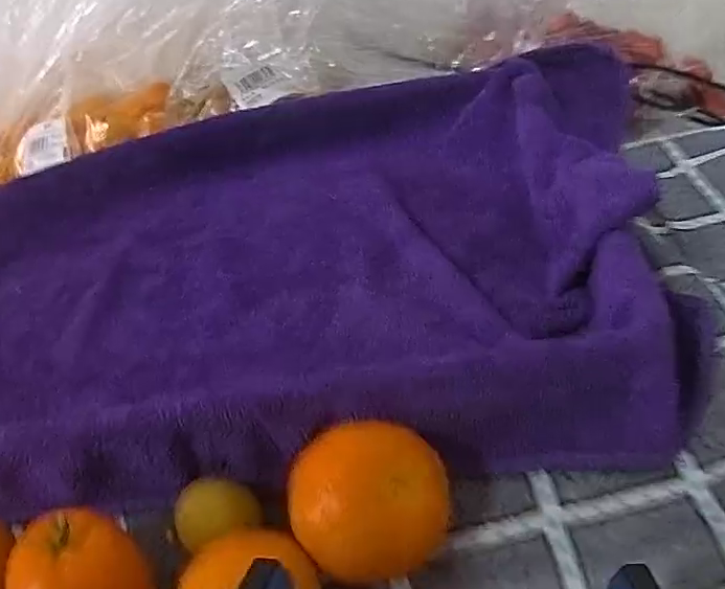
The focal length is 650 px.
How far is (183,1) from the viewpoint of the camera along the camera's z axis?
384mm

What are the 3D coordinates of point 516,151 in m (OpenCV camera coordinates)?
(0.065, -0.064, 0.271)

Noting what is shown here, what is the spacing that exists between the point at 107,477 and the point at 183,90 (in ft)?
0.851

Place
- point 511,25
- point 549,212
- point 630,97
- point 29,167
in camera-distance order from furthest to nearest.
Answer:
point 29,167 → point 511,25 → point 630,97 → point 549,212

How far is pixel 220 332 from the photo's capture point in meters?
0.235

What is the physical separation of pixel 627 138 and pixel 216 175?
206 millimetres

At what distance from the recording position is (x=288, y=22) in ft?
1.122

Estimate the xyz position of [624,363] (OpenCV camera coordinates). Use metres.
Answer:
(0.065, 0.016, 0.151)

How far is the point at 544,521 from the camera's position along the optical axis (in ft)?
0.503

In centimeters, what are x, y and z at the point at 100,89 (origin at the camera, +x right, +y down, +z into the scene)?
(-17.5, -14.1, 39.2)

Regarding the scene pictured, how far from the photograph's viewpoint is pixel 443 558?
15.1 centimetres

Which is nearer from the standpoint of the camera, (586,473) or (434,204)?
(586,473)

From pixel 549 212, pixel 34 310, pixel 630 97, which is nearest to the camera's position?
pixel 549 212

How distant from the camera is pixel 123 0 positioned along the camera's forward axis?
381mm

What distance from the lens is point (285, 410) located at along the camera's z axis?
0.524 ft

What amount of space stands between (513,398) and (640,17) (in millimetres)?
328

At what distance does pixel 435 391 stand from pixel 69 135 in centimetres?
33.0

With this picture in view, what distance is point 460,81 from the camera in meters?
0.309

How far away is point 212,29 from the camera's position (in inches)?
14.41

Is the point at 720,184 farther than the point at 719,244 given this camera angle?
Yes

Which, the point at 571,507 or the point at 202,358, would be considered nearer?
the point at 571,507

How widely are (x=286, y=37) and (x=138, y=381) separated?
21.8 cm

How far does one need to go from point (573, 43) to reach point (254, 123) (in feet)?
0.545
